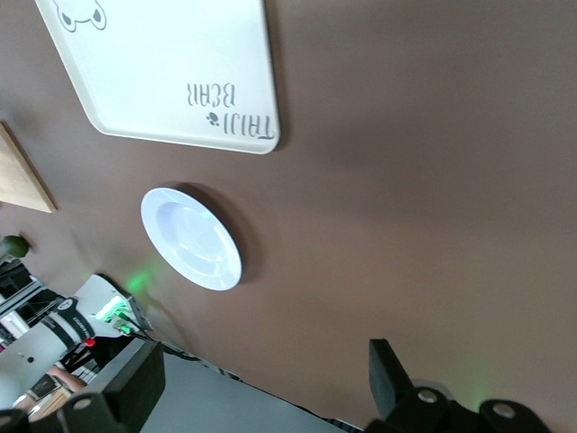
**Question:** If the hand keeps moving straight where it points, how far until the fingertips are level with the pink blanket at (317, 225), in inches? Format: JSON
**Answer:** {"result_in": null}

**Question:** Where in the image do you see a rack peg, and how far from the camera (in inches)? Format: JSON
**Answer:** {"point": null, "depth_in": null}

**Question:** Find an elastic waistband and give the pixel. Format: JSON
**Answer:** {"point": null}

